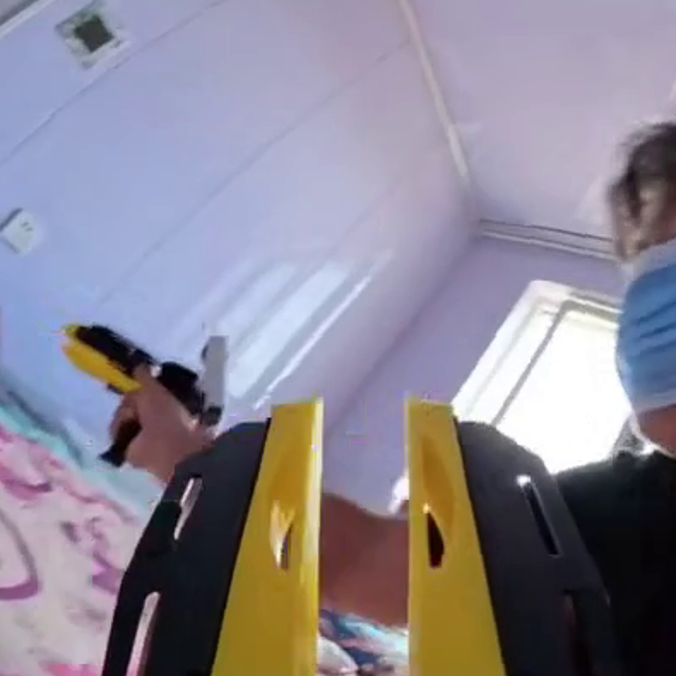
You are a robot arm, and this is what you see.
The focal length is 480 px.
Prompt: Distance from the spot at pixel (249, 628) to the spot at pixel (36, 664)?
A: 18 inches B: 31 inches
Response: A: 18 inches

Prompt: Distance from the spot at pixel (459, 91) to the spot at pixel (60, 591)?
A: 109 inches B: 68 inches C: 27 inches D: 43 inches
Response: A: 109 inches

Prompt: Distance from the spot at pixel (409, 117) to the spot at pixel (9, 529)?
A: 100 inches B: 218 inches
Response: A: 100 inches

Prompt: The spot at pixel (21, 346) or the spot at pixel (60, 591): which one is farther away from the camera?
A: the spot at pixel (60, 591) B: the spot at pixel (21, 346)
Response: B: the spot at pixel (21, 346)

Prompt: Is the spot at pixel (36, 664) set back farther from the camera than the spot at pixel (459, 91)?
A: No B: Yes
Response: A: No

